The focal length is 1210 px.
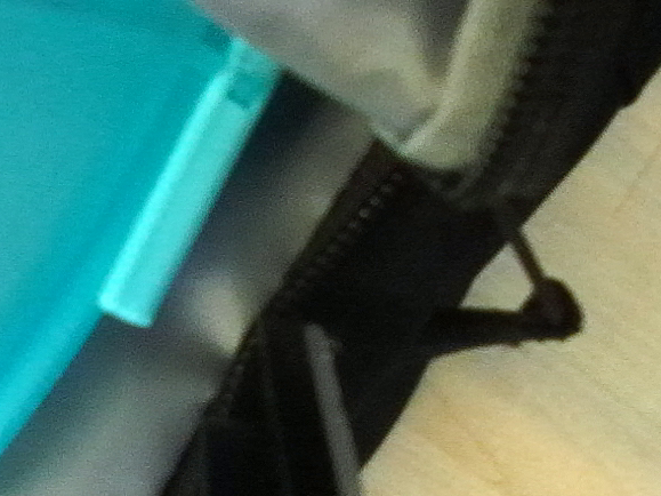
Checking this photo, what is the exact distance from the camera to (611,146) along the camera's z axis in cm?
24.5

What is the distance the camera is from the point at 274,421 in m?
0.12

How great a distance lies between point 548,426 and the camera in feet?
0.78

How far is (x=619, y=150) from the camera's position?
0.24 meters

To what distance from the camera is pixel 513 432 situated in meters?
0.24

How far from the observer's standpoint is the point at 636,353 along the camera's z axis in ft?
0.80

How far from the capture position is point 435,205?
6.78 inches

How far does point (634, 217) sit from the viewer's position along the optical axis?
0.803 ft
